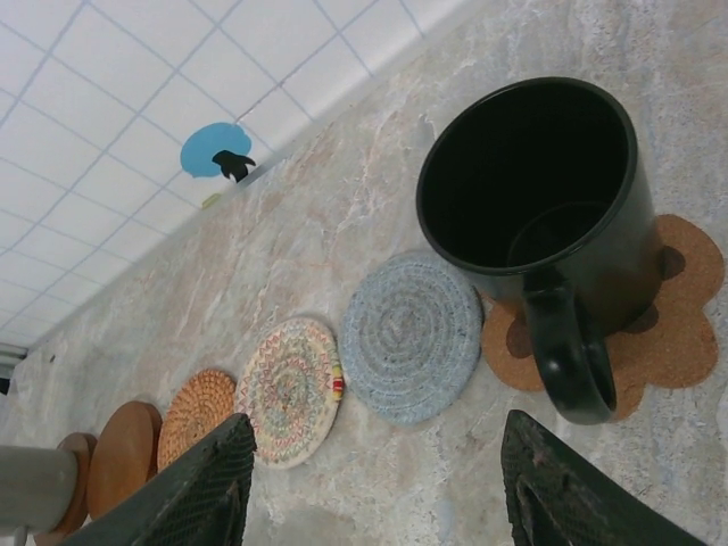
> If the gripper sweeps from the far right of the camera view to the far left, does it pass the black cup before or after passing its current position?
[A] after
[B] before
[B] before
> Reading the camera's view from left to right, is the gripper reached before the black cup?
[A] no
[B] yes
[B] yes
